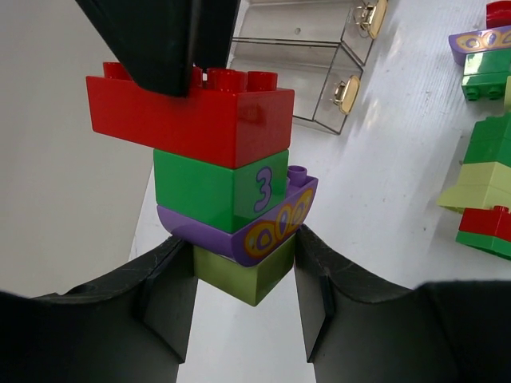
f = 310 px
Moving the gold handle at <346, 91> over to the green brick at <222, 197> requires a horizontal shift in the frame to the left.
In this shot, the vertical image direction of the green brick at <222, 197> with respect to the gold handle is down.
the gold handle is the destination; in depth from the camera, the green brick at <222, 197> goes farther
